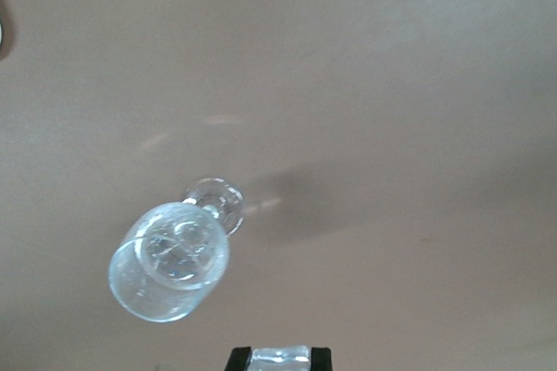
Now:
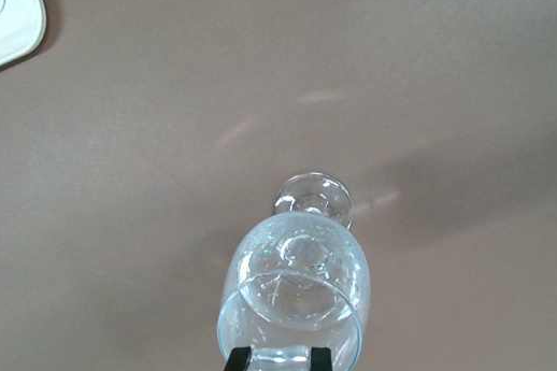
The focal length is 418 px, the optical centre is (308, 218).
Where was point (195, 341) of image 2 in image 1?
[110, 311]
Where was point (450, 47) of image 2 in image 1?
[319, 94]
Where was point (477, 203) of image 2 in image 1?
[339, 211]
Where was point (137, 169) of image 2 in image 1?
[70, 164]
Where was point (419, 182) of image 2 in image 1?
[295, 192]
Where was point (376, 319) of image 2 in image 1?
[260, 299]
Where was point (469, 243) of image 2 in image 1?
[332, 242]
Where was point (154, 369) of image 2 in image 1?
[72, 335]
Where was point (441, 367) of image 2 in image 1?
[311, 340]
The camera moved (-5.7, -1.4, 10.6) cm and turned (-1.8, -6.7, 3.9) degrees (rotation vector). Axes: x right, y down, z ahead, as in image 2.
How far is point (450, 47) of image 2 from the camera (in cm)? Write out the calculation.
Same point in image 1: (319, 94)
Lens distortion: small
With the camera's turn undone = (319, 94) rotated by (1.8, 6.7, -3.9) degrees = (359, 76)
Disparity in x = 359 - 450 = -91 px
Pixels from centre = 359 - 308 = 51 px
Depth = (focal length * move right - pixels from centre * move ahead) / disparity = (418 * (-5.7) - 51 * 10.6) / (-91) = (-2382.6 - 540.6) / (-91) = -2923.2 / (-91) = 32.1 cm
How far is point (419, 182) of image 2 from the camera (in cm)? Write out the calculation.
Same point in image 1: (295, 192)
Lens distortion: small
With the camera's turn undone = (295, 192) rotated by (1.8, 6.7, -3.9) degrees = (342, 178)
Disparity in x = 342 - 419 = -77 px
Pixels from centre = 342 - 308 = 34 px
Depth = (focal length * move right - pixels from centre * move ahead) / disparity = (418 * (-5.7) - 34 * 10.6) / (-77) = (-2382.6 - 360.4) / (-77) = -2743 / (-77) = 35.6 cm
